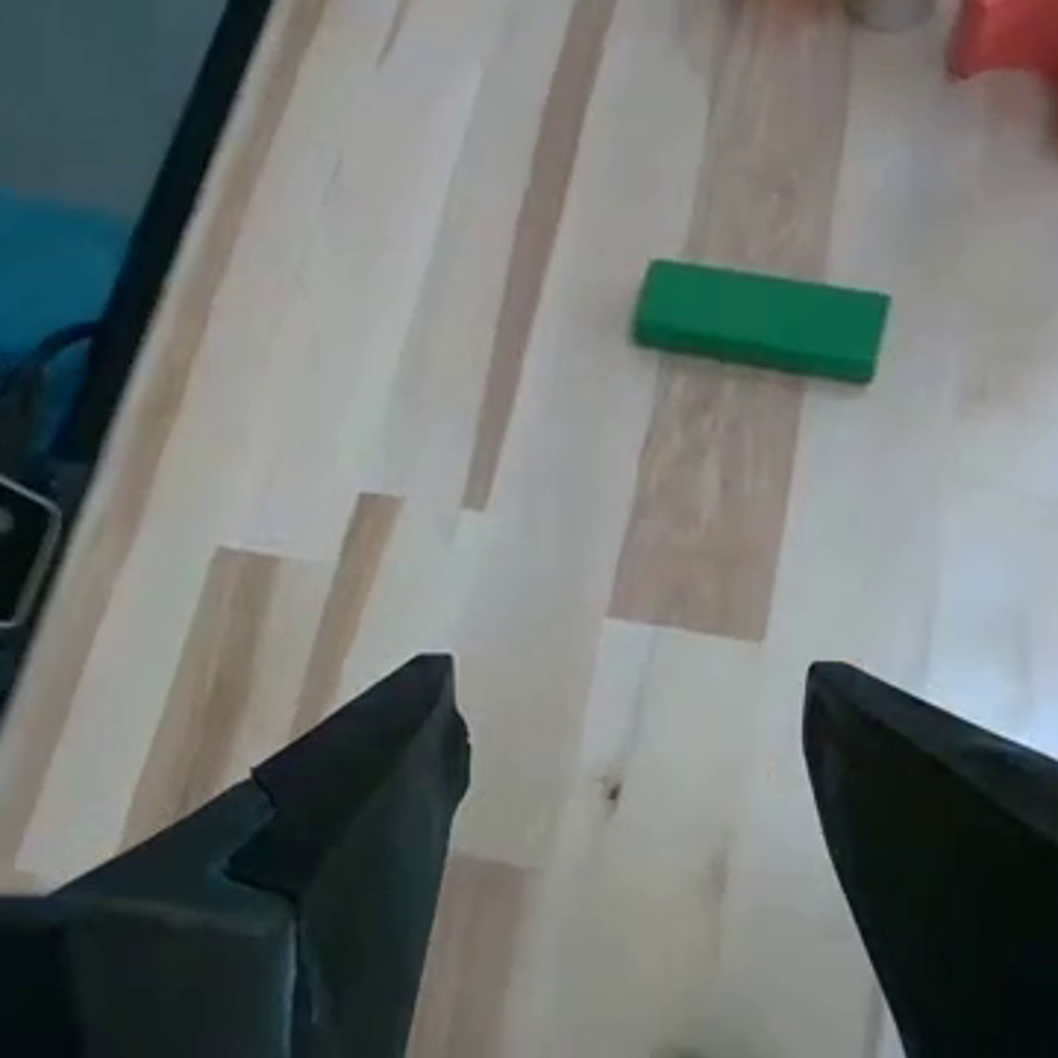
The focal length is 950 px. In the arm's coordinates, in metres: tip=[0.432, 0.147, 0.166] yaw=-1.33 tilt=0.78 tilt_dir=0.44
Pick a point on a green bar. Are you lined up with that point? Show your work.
Green bar: pixel (759, 318)
Going straight down, the gripper lands at: (699, 833)
Offset right in the image ≈ 0.028 m
Offset up in the image ≈ 0.147 m
Image right, in the arm's axes = (cos(yaw), sin(yaw)) = (cos(-1.33), sin(-1.33)) = (0.238, -0.971)
Image up, in the arm's axes = (-sin(yaw), cos(yaw)) = (0.971, 0.238)
Move = offset right × image right + offset up × image up = 0.028 × (0.238, -0.971) + 0.147 × (0.971, 0.238) = (0.149, 0.008) m
Target = tip + move = (0.432, 0.147) + (0.149, 0.008) = (0.581, 0.155) m
Length of the move = √(0.149² + 0.008²) = 0.149 m
Lined up (within 0.02 m)? 0.149 ≥ 0.02, so no
